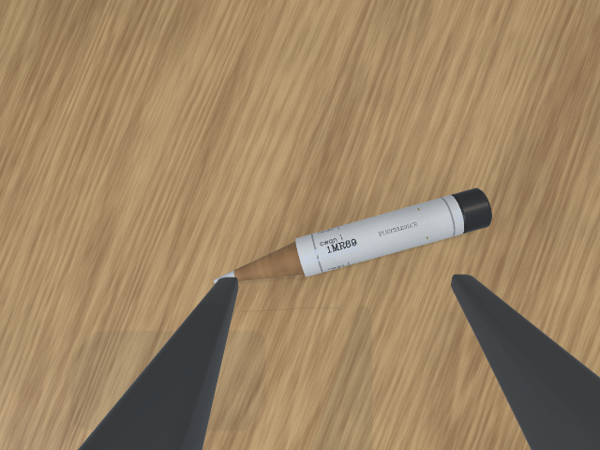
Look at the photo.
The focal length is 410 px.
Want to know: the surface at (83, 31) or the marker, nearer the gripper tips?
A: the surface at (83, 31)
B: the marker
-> B
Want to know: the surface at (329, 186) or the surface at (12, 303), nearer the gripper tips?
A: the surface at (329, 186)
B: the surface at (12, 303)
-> A
